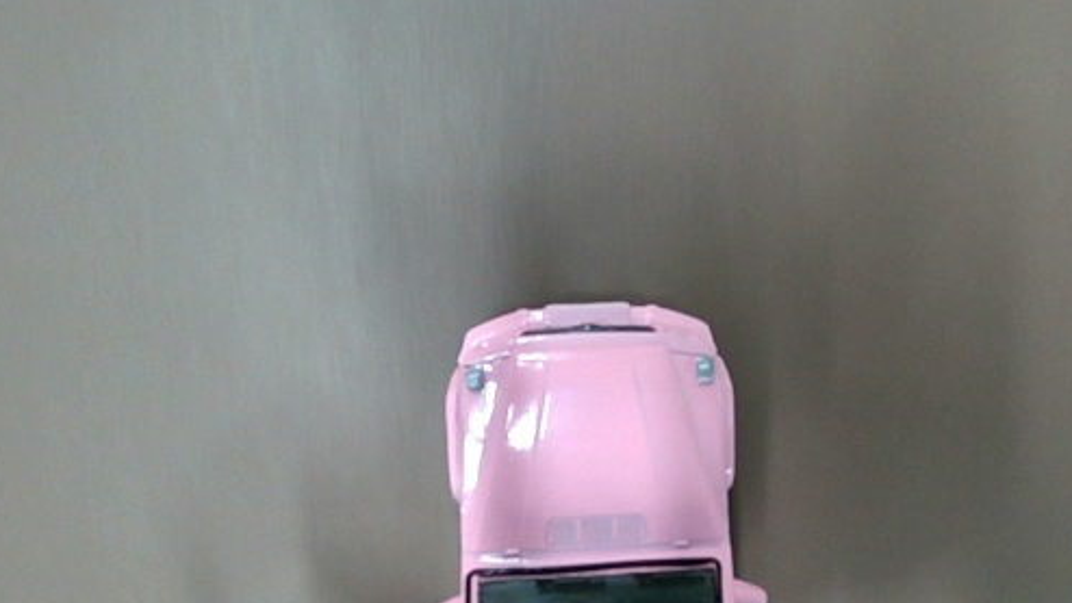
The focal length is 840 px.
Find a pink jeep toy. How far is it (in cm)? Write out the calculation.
Pixel: (591, 413)
Edge pixels: (452, 489), (731, 467)
Apparent span = √((731 − 452)² + (489 − 467)²) = 280 px
Real span ≈ 5.0 cm
Distance from the camera = focal length × real span / apparent span = 840 × 5.0 / 280 = 15.0 cm
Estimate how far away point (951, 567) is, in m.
0.183
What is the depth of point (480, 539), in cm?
14.3
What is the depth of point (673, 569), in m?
0.143
